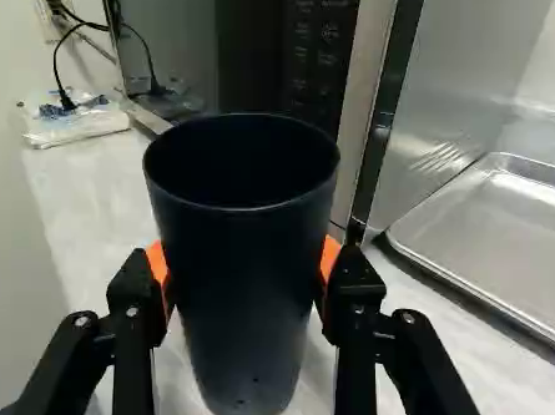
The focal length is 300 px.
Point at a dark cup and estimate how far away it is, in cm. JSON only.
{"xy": [240, 182], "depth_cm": 16.7}
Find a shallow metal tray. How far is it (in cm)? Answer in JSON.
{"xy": [528, 234], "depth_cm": 32.6}
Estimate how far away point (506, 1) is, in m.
0.247
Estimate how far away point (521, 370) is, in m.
0.200
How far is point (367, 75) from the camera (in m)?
0.179
